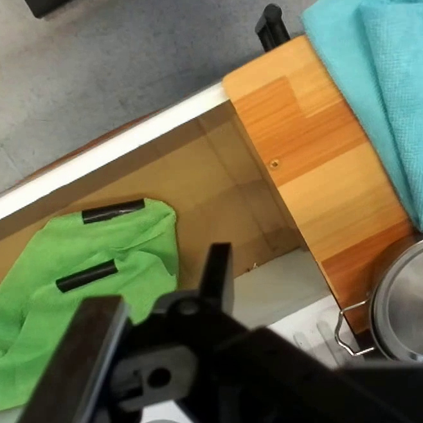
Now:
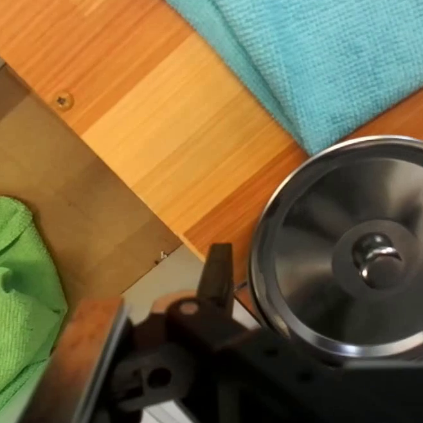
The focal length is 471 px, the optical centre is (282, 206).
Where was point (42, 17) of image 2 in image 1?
[279, 111]
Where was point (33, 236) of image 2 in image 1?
[172, 234]
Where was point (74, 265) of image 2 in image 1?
[191, 261]
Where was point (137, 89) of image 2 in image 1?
[322, 166]
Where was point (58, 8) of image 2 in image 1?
[291, 108]
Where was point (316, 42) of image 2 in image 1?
out of view
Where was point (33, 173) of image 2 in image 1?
[186, 189]
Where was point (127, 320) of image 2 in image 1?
on the gripper
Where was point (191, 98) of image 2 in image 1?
[353, 179]
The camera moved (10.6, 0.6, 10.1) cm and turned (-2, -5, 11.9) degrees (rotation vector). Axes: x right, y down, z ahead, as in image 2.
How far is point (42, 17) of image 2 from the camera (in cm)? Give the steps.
Match in image 1: (279, 111)
Lens distortion: small
With the camera's turn undone = (279, 111) rotated by (2, 5, -11.9) degrees = (299, 92)
Parallax in x = 299 - 42 = 257 px
Pixels from centre = 299 - 282 = 17 px
Depth = (focal length · move right - pixels from centre · move ahead) / parallax = (471 · 10.6 - 17 · 10.1) / 257 = (4992.6 - 171.7) / 257 = 4820.9 / 257 = 18.8 cm
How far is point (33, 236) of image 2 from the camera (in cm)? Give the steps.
Match in image 1: (172, 234)
Lens distortion: small
With the camera's turn undone = (172, 234) rotated by (2, 5, -11.9) degrees = (221, 235)
Parallax in x = 221 - 33 = 188 px
Pixels from centre = 221 - 282 = -61 px
Depth = (focal length · move right - pixels from centre · move ahead) / parallax = (471 · 10.6 - (-61) · 10.1) / 188 = (4992.6 - (-616.1)) / 188 = 5608.7 / 188 = 29.8 cm
